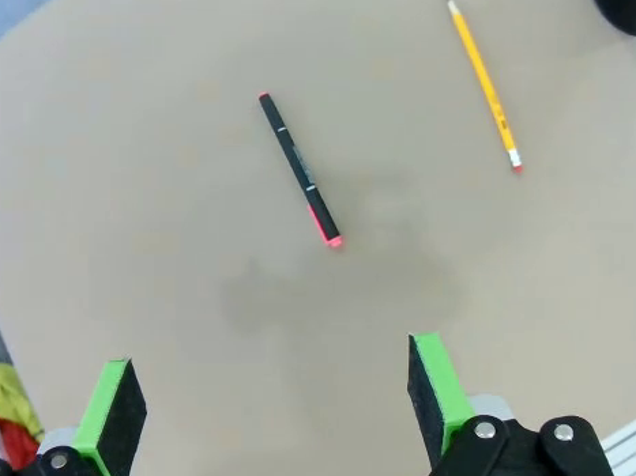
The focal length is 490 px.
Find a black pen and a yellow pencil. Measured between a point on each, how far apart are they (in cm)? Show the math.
Black pen: pixel (303, 169), depth ≈ 38.2 cm
Yellow pencil: pixel (484, 85), depth ≈ 35.8 cm
Gap across the image ≈ 16.0 cm
Depth gap = 38.2 - 35.8 = 2.4 cm
Straight-line distance = √(gap across the image² + depth gap²) = √(16.0² + 2.4²) = 16.2 cm
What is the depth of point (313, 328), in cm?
38.8
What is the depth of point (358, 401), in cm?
37.9
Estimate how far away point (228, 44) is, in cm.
40.5
